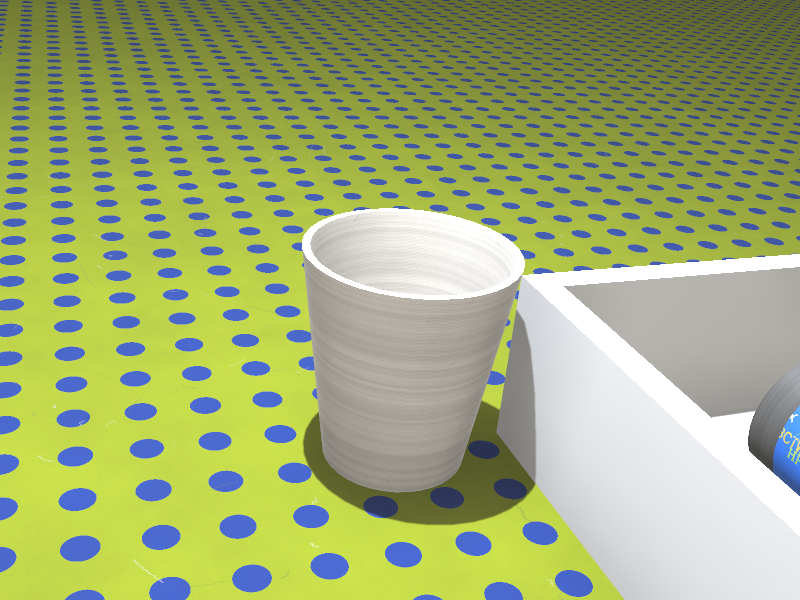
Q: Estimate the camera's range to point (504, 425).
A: 16.0 inches.
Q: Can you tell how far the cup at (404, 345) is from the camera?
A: 13.0 inches.
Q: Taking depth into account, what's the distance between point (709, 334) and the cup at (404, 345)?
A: 6.2 inches.
